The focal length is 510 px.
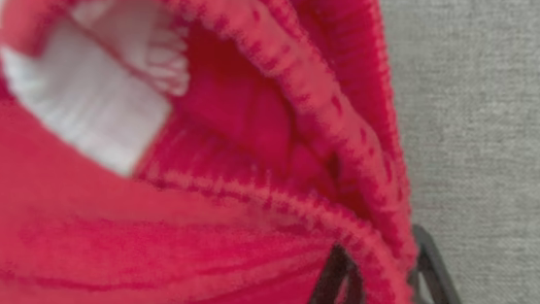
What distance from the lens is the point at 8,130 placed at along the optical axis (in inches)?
6.07

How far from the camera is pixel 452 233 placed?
12.1 cm

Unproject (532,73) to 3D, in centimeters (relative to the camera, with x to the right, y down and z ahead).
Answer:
(6.8, -2.1, 12.5)

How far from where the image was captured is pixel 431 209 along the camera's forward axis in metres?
0.124

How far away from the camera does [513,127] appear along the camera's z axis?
123 millimetres

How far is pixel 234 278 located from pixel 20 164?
0.227ft

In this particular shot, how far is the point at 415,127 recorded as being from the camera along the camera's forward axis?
129 millimetres

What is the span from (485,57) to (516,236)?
48mm

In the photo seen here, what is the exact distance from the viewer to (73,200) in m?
0.143

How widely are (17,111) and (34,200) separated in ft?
0.082

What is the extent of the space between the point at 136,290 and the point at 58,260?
0.024m

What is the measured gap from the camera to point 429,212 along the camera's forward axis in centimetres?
12.4

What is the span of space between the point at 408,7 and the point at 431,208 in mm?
55

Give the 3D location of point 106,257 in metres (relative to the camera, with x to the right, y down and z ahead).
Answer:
(-0.042, 0.028, 0.139)

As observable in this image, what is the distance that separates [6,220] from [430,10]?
0.420 ft

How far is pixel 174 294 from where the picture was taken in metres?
0.131

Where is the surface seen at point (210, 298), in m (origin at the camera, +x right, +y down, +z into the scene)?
(-0.015, 0.037, 0.129)

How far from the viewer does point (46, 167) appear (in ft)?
0.485
